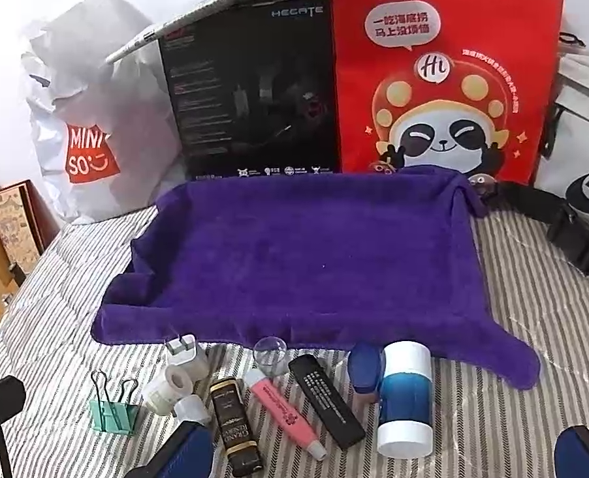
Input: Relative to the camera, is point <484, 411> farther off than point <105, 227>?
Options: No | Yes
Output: No
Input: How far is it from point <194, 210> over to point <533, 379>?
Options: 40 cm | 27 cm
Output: 40 cm
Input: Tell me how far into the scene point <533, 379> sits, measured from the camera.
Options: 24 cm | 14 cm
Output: 24 cm
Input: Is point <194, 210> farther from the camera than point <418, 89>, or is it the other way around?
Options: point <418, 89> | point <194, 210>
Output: point <194, 210>
